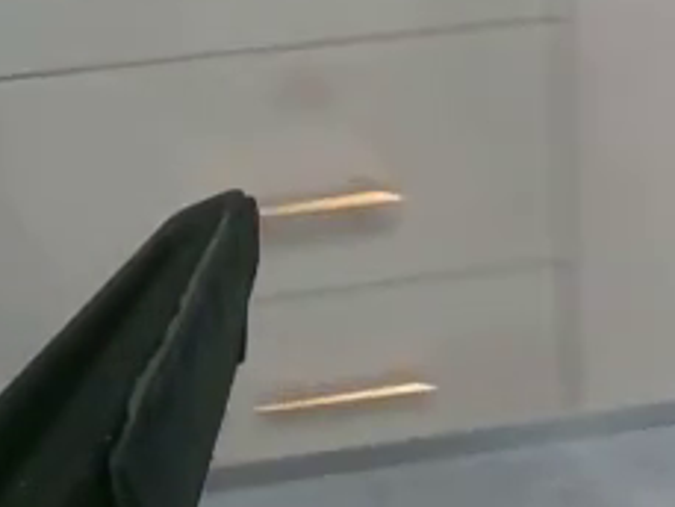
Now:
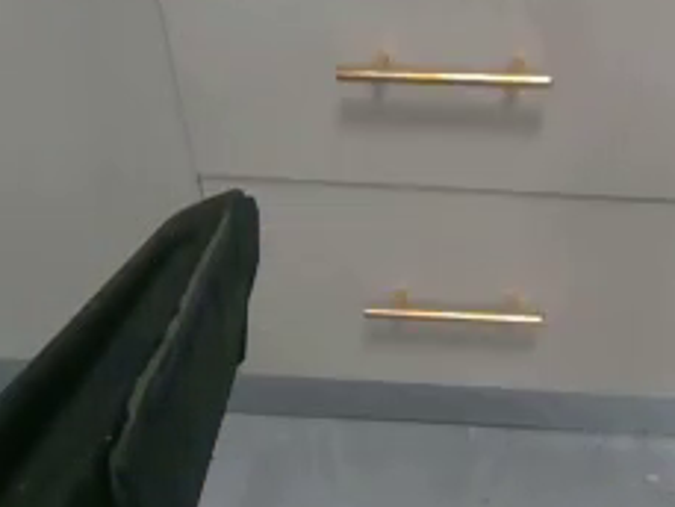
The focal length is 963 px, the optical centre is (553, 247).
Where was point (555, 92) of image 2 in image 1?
[403, 199]
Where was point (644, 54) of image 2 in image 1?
[475, 147]
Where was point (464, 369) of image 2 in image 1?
[362, 425]
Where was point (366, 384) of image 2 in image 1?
[272, 455]
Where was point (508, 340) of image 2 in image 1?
[398, 395]
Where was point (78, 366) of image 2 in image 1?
on the gripper
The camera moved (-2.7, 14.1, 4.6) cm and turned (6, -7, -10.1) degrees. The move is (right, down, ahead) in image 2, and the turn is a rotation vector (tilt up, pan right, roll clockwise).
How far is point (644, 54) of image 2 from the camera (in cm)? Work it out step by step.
Match in image 1: (475, 147)
Lens distortion: small
Without the rotation = (475, 147) rotated by (-6, 7, 10.1) degrees = (602, 246)
Shift in y = 246 - 54 = 192 px
Pixels from centre = 246 - 247 = -1 px
Depth = (focal length * move down - pixels from centre * move ahead) / shift = (963 * 14.1 - (-1) * 4.6) / 192 = (13578.3 - (-4.6)) / 192 = 13582.9 / 192 = 70.7 cm
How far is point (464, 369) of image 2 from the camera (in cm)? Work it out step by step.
Match in image 1: (362, 425)
Lens distortion: small
Without the rotation = (362, 425) rotated by (-6, 7, 10.1) degrees = (441, 500)
Shift in y = 500 - 369 = 131 px
Pixels from centre = 500 - 247 = 253 px
Depth = (focal length * move down - pixels from centre * move ahead) / shift = (963 * 14.1 - 253 * 4.6) / 131 = (13578.3 - 1163.8) / 131 = 12414.5 / 131 = 94.8 cm
